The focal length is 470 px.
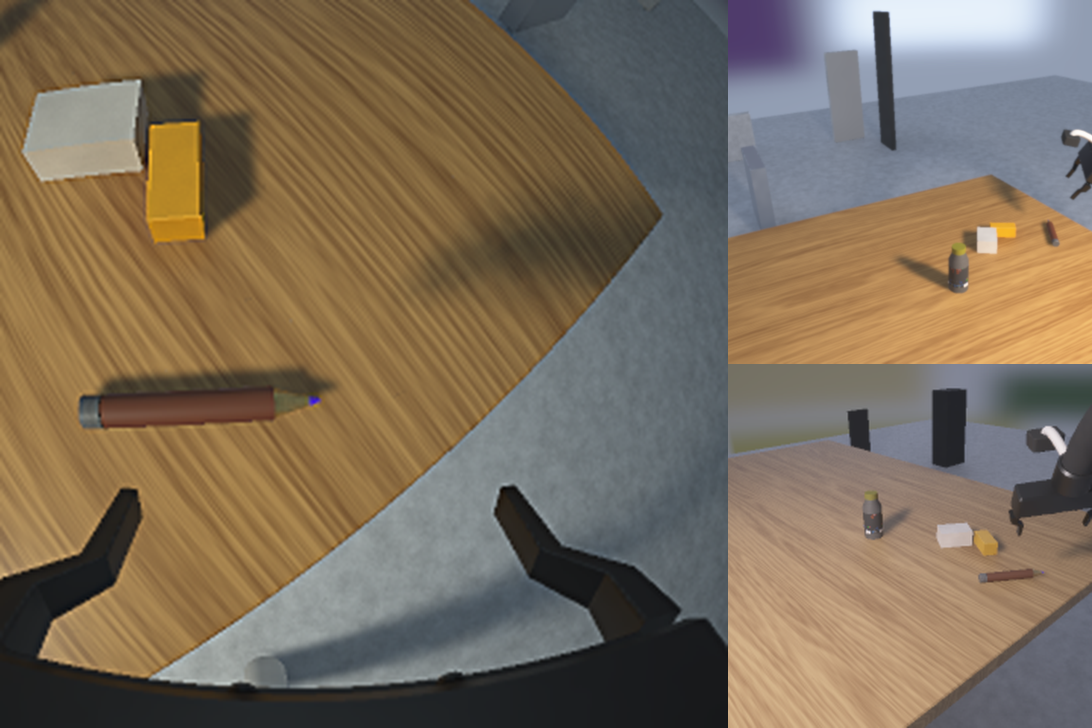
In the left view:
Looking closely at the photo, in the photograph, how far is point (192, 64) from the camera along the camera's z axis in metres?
0.27

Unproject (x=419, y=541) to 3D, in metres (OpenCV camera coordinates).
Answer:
(0.128, 0.387, 0.981)

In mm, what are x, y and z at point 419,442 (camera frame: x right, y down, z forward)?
(32, 45, 266)

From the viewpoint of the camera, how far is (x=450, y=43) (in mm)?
340

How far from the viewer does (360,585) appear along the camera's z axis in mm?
930

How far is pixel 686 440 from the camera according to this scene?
49.89 inches

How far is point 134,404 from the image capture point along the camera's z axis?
0.691 feet

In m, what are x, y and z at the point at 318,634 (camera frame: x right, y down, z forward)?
(-0.081, 0.579, 0.887)

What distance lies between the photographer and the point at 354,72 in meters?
0.30

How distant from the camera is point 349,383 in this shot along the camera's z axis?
0.26 m

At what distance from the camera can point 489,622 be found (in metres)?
0.99

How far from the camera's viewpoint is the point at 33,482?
0.667 feet
